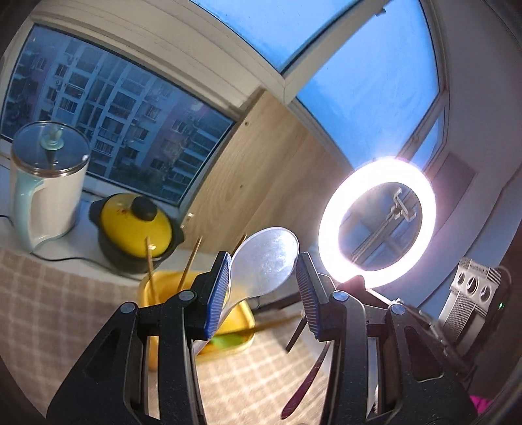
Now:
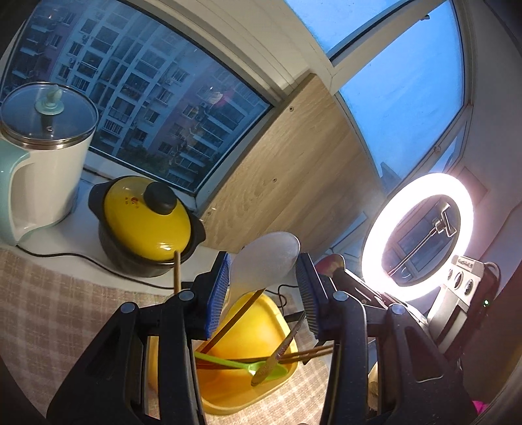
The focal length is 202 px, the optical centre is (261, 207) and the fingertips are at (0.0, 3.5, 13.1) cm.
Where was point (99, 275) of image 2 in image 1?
[100, 273]
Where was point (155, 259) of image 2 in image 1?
[145, 257]
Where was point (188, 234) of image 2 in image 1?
[168, 237]
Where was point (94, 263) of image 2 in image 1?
[96, 264]
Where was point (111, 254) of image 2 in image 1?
[109, 256]
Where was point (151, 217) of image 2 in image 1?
[138, 224]
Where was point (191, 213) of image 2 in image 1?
[173, 221]
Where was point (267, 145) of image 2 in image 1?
[230, 156]
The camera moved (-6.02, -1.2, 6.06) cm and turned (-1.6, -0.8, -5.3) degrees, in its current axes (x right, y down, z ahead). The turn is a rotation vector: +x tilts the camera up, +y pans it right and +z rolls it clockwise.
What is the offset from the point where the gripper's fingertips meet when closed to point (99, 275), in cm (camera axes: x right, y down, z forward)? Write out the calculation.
In image 1: (100, 273)
Lens distortion: too large to triangulate
Depth by eye ≈ 20.1 cm
Right of the camera ≈ -22.5 cm
Down from the camera ≈ 9.5 cm
From the fingertips = (right, down, depth) - fingertips = (-22.5, 9.5, 20.1) - (0.0, 3.5, 13.1) = (-22.5, 6.0, 7.0) cm
Between the fingers? no
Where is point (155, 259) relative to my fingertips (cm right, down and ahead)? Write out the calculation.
In image 1: (145, 257)
Lens distortion: large, but it has little effect on this depth
Without the rotation = (145, 257) rotated by (1.6, 0.8, 5.3) degrees = (146, 240)
Shift in y = 240 - 259 = -19 px
Pixels from centre = 240 - 207 = 33 px
Depth = (focal length × move down - pixels from centre × move ahead) / shift = (202 × (-1.2) - 33 × 6.06) / (-19) = (-242.4 - 199.98) / (-19) = -442.38 / (-19) = 23.3 cm
Right of the camera ≈ -13.9 cm
Down from the camera ≈ 6.9 cm
From the fingertips = (right, down, depth) - fingertips = (-13.9, 6.9, 23.3) - (0.0, 3.5, 13.1) = (-13.9, 3.4, 10.2) cm
Between the fingers? no
